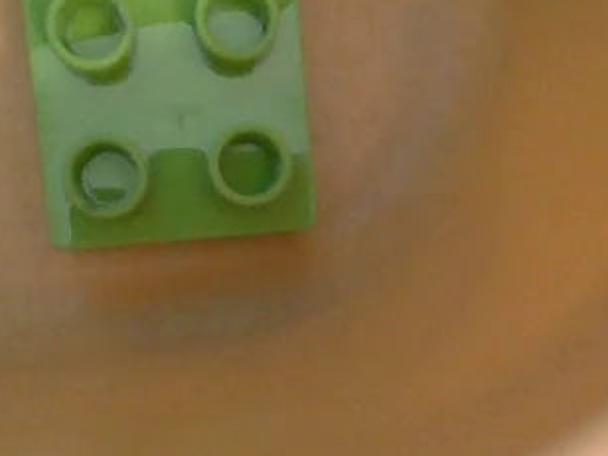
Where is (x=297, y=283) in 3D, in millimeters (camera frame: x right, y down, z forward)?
(-1, 7, 94)

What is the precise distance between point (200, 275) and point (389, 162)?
0.027 metres

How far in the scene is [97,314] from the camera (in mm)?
95

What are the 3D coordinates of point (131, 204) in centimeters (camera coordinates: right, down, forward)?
(-2.0, -0.3, 8.9)

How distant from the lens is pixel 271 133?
3.54 inches

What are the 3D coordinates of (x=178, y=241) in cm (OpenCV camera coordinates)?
(-1.6, 0.2, 9.6)

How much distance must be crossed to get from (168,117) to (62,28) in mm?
15

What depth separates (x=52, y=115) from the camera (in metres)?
0.090

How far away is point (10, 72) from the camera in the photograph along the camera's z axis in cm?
9.7

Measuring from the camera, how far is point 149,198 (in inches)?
3.58

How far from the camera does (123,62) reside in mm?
89

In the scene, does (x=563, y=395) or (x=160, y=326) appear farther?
(x=160, y=326)

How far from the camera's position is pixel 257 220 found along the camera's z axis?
9.3 centimetres

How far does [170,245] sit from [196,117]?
1.6 centimetres

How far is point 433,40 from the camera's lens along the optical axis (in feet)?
0.320

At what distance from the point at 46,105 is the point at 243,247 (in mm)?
28

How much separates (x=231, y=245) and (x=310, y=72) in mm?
24

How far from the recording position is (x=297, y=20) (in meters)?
0.093

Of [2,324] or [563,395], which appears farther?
[2,324]
